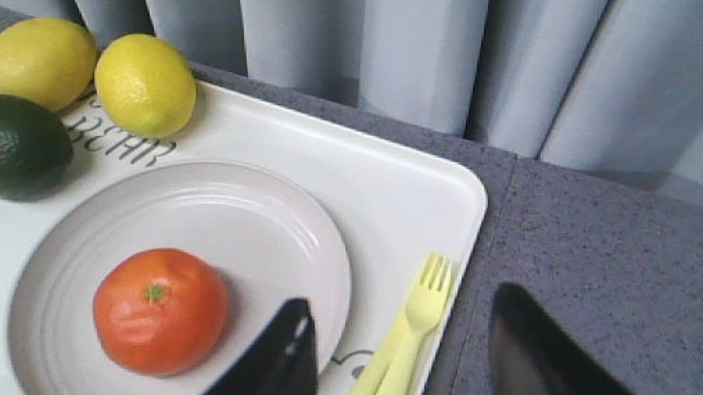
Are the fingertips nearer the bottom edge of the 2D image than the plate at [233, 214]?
Yes
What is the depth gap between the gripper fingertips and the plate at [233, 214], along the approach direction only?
~32.9 cm
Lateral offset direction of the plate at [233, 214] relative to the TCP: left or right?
Left
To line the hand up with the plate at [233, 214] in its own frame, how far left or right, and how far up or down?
11.5 cm to the left; 13.1 cm down
